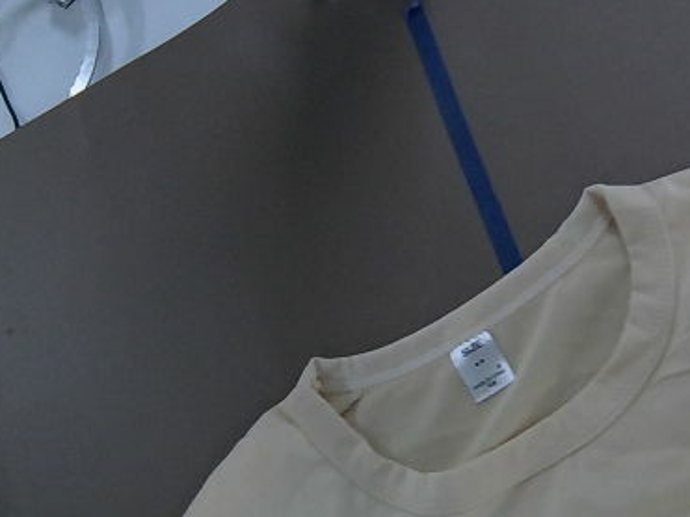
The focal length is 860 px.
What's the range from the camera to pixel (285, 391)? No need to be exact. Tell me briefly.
41 cm from the camera.

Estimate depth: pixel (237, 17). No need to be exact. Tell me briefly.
Maybe 47 cm.

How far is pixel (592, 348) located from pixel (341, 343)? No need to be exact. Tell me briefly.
Estimated: 12 cm.

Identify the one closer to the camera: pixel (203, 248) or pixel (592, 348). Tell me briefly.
I'd say pixel (592, 348).

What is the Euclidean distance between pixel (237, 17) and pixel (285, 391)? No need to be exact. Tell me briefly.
They're about 20 cm apart.

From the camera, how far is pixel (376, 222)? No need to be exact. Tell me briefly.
Looks like 41 cm.

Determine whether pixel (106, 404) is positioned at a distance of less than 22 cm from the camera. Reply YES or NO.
NO

